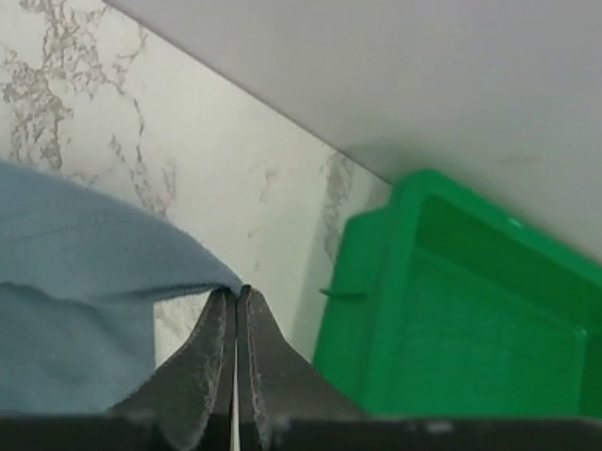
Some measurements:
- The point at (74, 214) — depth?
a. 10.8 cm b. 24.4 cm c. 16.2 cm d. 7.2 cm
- b
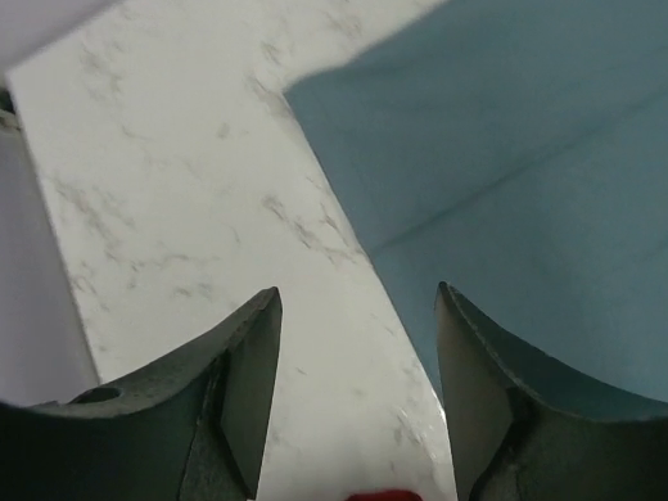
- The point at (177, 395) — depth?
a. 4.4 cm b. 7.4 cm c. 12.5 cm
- b
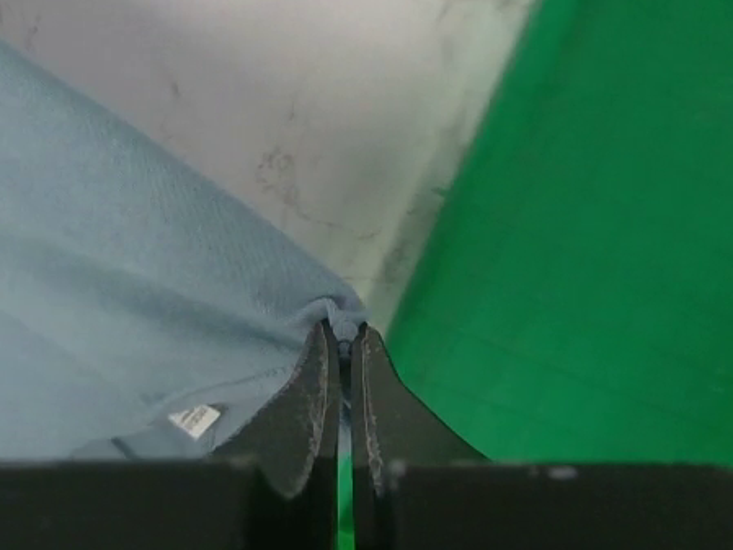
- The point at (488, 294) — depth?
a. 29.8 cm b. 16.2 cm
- a
